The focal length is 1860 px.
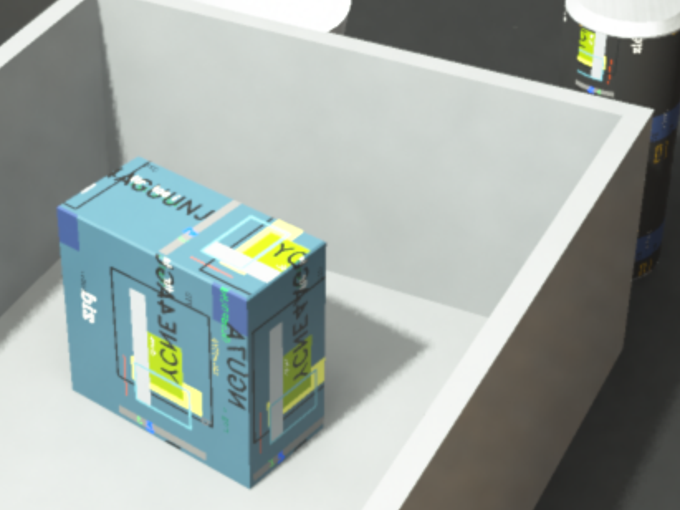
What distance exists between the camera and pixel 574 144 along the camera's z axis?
750mm

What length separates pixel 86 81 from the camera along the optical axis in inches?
32.61

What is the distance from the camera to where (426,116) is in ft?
2.541

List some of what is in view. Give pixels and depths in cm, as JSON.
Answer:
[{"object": "box", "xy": [196, 318], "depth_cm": 69.6}]

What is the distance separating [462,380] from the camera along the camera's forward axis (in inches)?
23.64

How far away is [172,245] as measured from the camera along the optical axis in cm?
69.8

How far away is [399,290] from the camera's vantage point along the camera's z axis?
83.2 cm
